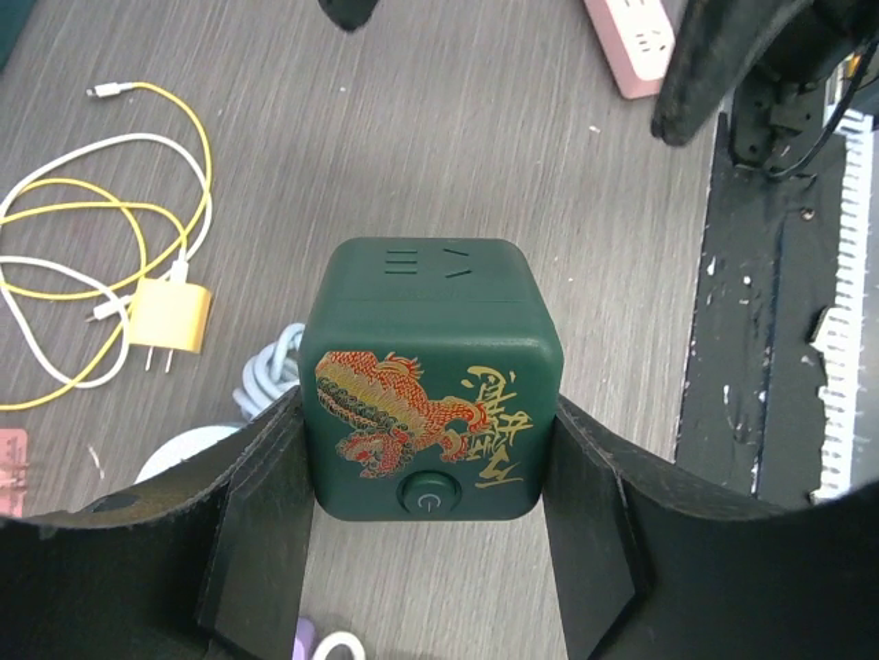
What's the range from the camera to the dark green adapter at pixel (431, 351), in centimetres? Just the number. 11.0
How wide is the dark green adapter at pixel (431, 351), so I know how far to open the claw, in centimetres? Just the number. 5.4
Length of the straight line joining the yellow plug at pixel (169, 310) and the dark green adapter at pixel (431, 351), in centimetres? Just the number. 28.1
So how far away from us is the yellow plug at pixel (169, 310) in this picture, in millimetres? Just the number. 335
